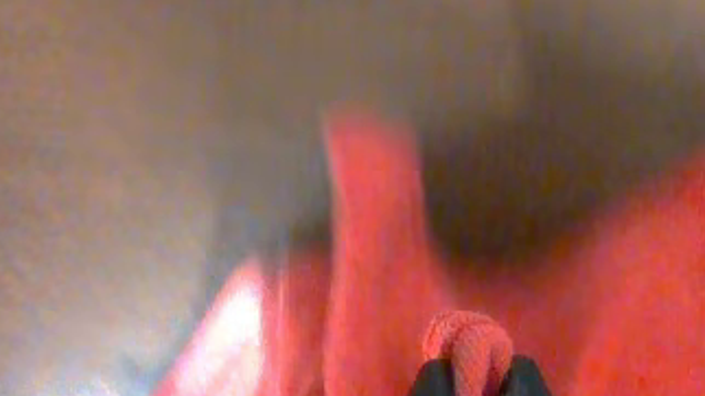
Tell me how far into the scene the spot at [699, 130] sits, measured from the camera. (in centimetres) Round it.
25 cm.
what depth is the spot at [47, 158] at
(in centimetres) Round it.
32 cm.
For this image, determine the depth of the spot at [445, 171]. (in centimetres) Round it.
28 cm.
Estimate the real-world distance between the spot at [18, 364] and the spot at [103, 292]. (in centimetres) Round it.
5 cm.
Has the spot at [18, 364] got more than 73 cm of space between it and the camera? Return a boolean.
False
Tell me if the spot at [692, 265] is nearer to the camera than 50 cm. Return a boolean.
True
